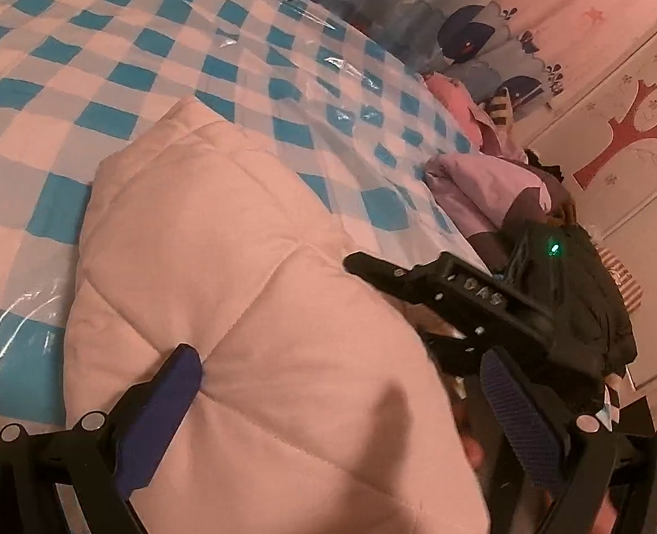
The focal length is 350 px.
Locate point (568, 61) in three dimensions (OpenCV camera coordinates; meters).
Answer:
(0.996, -0.844, 0.983)

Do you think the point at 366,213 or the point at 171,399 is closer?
the point at 171,399

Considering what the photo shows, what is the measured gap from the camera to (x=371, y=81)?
2.214ft

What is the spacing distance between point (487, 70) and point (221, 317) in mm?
1386

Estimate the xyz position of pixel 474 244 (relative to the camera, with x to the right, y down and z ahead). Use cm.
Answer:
(26.6, -4.1, 59.3)

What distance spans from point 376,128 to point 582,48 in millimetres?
1184

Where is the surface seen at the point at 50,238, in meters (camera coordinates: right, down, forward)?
(-0.173, -0.015, 0.164)

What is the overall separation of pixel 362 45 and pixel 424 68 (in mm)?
335

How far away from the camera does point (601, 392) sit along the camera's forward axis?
0.443ft

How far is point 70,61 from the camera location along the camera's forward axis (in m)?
0.247

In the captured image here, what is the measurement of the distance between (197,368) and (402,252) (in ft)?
1.067

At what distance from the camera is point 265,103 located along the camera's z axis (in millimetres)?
438

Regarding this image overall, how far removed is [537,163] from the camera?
1290mm

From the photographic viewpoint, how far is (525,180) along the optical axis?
2.016 feet

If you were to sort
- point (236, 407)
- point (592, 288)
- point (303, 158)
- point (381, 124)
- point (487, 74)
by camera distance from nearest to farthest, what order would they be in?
point (236, 407) < point (303, 158) < point (592, 288) < point (381, 124) < point (487, 74)

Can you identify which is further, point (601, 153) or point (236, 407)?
point (601, 153)

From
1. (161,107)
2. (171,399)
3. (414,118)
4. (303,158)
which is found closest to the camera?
(171,399)

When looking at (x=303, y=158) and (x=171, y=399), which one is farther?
(x=303, y=158)

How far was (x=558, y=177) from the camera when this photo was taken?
1.305 metres

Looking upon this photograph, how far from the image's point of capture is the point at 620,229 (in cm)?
104.8

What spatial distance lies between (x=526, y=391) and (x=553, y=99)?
166.2 cm

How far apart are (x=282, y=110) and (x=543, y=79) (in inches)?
50.00

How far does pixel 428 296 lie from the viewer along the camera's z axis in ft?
0.585
